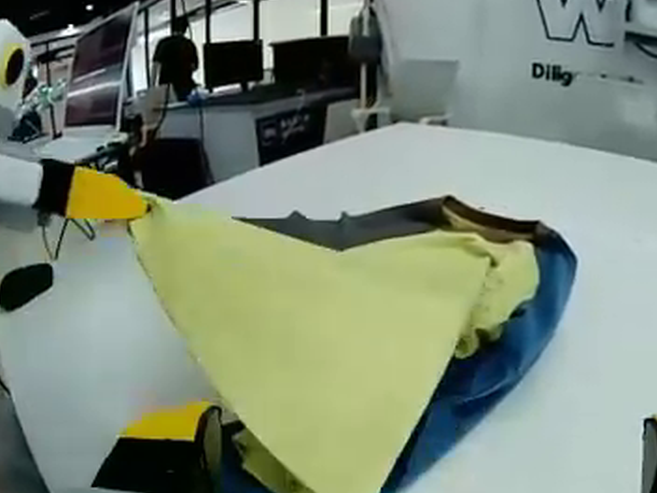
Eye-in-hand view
Q: Could you check which is nearer to the camera, the surface at (217, 189) or the surface at (652, 305)?
A: Out of the surface at (217, 189) and the surface at (652, 305), closest to the camera is the surface at (652, 305).
Q: Depth of the surface at (381, 161) from the viewer? (in cm)
A: Seen from the camera, the surface at (381, 161) lies at a depth of 79.6 cm.
Q: At what distance from the camera does the surface at (316, 116) appear? (in cm)
A: The estimated depth of the surface at (316, 116) from the camera is 245.7 cm.
